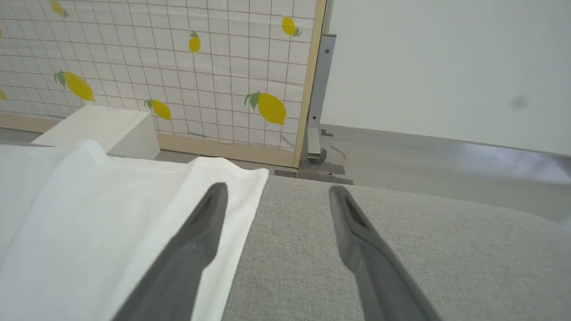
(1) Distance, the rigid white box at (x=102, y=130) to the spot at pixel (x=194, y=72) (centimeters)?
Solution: 30.2
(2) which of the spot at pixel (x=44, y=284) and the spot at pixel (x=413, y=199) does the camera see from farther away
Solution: spot at pixel (x=413, y=199)
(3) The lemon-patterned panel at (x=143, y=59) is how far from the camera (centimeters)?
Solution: 66.1
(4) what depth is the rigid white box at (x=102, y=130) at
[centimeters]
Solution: 66.9
